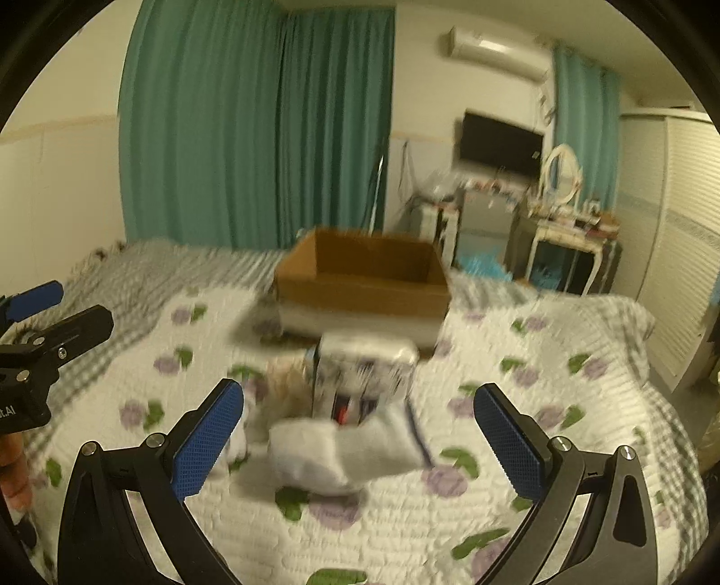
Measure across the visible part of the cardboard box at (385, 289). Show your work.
Actual span ≈ 20.8 cm
Opposite edges: (275, 277), (450, 296)
Apparent span = √((450 − 275)² + (296 − 277)²) = 176 px
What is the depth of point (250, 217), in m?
1.765
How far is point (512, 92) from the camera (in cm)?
150.4
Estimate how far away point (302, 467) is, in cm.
17.3
